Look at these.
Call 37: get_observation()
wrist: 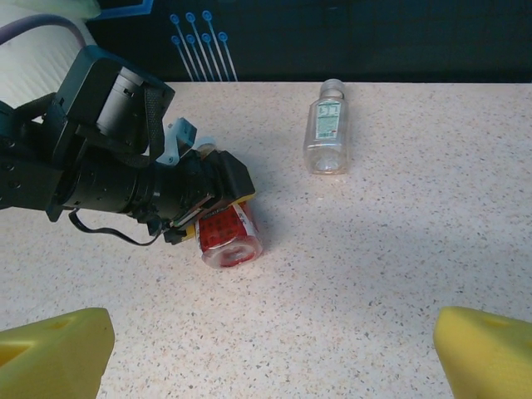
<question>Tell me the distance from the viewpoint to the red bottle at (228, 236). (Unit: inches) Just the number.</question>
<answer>13.6</answer>
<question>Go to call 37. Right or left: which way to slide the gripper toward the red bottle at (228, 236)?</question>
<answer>left</answer>
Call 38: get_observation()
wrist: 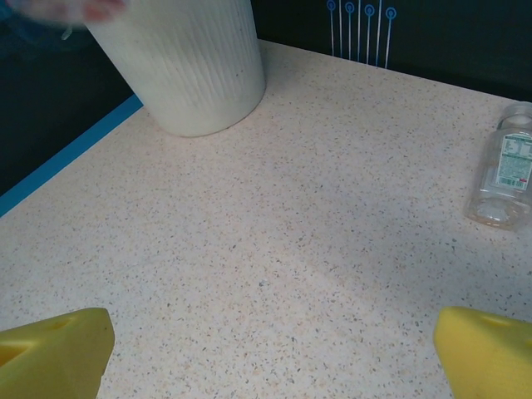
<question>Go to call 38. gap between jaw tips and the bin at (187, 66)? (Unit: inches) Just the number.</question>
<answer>17.1</answer>
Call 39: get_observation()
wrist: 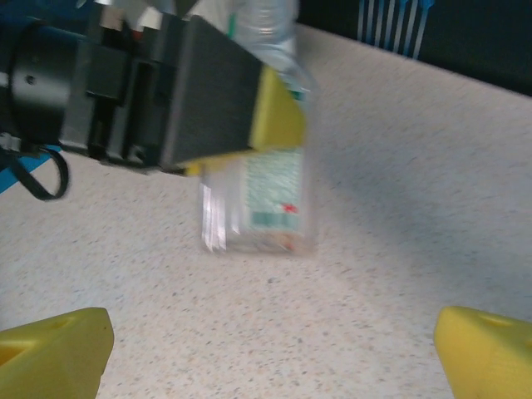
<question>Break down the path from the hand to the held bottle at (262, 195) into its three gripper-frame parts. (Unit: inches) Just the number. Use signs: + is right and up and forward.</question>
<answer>(-0.2, +0.2, +2.9)</answer>
